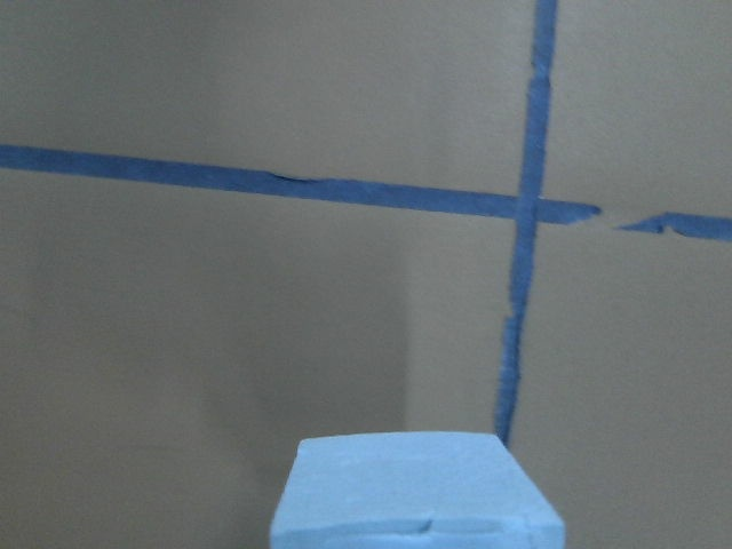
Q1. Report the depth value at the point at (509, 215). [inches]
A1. around 8.8 inches

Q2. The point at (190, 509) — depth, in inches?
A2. around 8.5 inches

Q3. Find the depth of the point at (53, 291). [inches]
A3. around 8.6 inches

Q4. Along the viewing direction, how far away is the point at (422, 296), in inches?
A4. around 8.7 inches

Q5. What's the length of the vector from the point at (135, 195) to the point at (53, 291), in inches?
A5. around 2.0 inches

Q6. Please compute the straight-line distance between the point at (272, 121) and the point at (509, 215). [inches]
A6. around 4.2 inches

